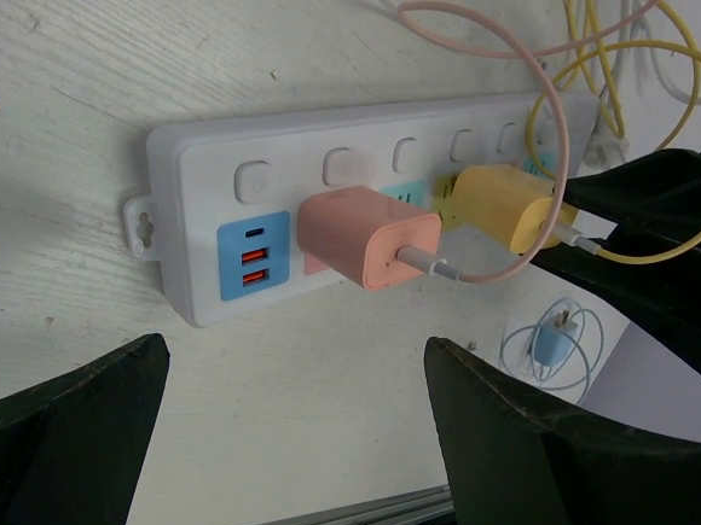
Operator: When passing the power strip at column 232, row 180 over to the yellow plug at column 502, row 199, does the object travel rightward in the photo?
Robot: yes
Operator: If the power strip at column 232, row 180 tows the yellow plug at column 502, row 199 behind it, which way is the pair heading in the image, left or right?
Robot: left
